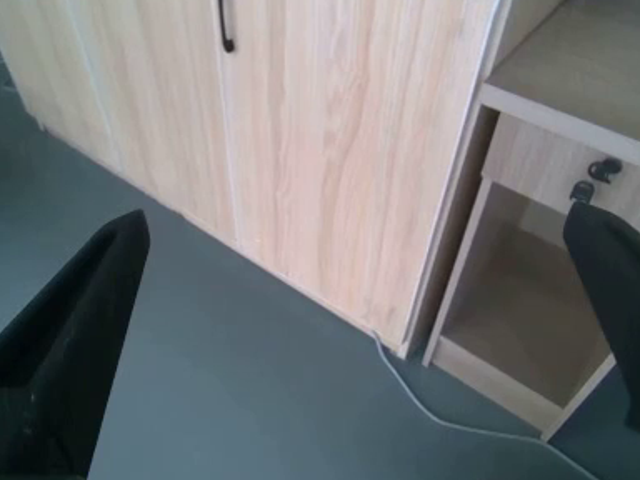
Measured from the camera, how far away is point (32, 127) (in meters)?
1.492

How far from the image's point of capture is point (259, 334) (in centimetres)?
111.7

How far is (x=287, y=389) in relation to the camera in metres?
1.043

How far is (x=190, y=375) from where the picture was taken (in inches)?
41.64

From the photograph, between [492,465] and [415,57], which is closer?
[415,57]

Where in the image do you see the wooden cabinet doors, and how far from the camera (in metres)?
(337, 89), 0.748 metres

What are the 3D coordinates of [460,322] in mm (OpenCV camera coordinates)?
(259, 154, 1020)

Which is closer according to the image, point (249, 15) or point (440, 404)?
point (249, 15)

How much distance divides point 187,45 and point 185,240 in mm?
514

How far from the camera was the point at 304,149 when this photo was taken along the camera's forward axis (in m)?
0.854

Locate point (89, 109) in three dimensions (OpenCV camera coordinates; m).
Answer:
(-0.511, -0.288, 1.186)

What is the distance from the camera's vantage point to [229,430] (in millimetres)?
993

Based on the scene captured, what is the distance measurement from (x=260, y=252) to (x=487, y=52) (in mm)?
634

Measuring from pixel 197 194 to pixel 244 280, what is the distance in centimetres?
21.7

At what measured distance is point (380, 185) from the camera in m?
0.807

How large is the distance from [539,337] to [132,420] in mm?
766

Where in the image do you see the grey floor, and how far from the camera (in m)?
[202,389], 1.041 m

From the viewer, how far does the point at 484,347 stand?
38.95 inches

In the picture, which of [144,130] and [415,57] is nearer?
[415,57]
